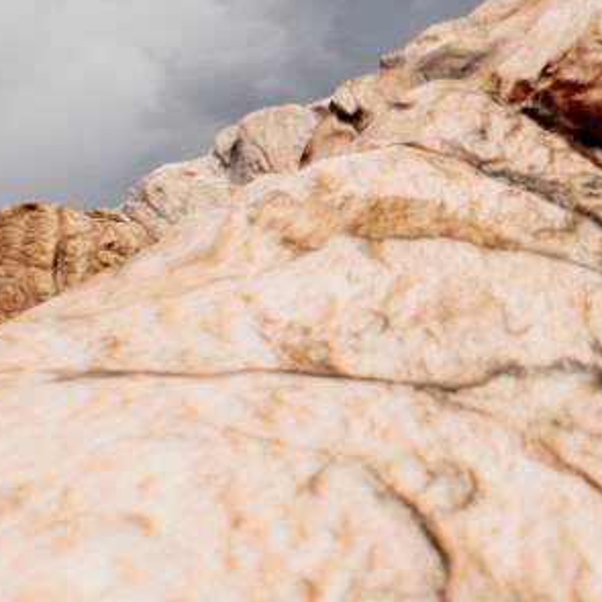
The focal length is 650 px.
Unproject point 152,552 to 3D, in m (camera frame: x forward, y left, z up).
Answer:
(5.77, 1.06, -1.84)

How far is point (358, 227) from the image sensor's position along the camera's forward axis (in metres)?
10.6

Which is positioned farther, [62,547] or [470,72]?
[470,72]

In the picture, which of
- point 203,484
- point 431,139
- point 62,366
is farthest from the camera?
point 431,139

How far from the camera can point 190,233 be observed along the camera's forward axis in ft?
35.6

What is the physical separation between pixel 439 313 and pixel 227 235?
356 cm

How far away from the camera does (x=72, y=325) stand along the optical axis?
921cm

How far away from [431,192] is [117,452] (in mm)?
6703

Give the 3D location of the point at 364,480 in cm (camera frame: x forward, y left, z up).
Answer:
(687, -68, -171)

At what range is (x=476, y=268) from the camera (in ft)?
34.0

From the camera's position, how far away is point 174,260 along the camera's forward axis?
10551 millimetres

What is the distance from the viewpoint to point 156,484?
6336 mm

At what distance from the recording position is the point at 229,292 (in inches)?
387

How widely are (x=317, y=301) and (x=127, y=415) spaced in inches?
129

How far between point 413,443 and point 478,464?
75 centimetres

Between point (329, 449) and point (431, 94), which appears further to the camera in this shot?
point (431, 94)

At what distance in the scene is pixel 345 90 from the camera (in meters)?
19.3

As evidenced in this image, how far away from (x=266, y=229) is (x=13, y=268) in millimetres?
61076

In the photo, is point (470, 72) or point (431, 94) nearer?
point (431, 94)

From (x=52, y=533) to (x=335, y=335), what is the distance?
4.21 meters

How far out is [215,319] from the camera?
9.34 metres

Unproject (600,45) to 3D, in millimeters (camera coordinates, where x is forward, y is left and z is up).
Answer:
(11960, -6150, 5218)

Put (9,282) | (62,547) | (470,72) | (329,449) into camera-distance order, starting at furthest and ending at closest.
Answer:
1. (9,282)
2. (470,72)
3. (329,449)
4. (62,547)
